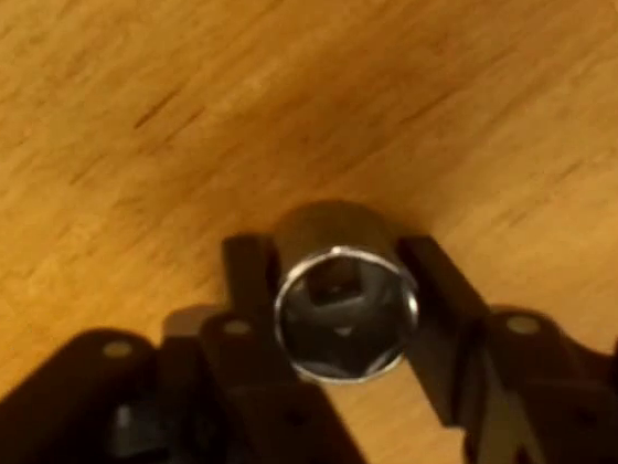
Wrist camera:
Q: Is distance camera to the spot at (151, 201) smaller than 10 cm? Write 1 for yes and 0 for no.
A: 0
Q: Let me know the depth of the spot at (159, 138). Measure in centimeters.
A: 15.9 cm
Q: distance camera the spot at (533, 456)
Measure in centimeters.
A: 10.1 cm
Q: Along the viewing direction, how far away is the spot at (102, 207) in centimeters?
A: 16.3 cm
